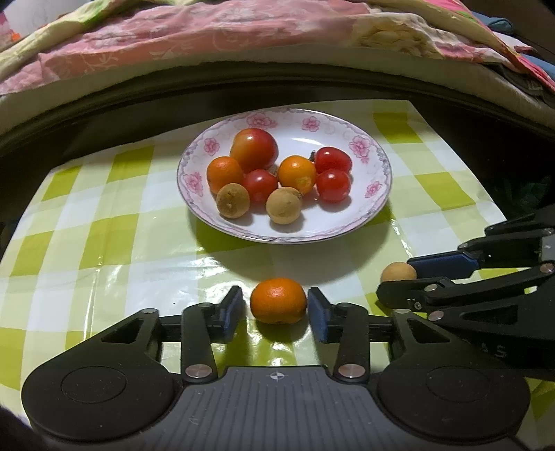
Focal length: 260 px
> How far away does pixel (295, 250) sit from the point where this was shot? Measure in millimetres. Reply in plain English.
It's about 191 millimeters away.
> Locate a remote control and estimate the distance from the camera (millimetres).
I don't see a remote control.
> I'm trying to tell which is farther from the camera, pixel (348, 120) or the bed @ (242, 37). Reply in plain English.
Pixel (348, 120) is further away.
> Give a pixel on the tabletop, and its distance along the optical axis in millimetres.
(103, 243), 192 millimeters
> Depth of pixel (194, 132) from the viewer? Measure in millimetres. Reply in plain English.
Pixel (194, 132) sits about 285 millimeters away.
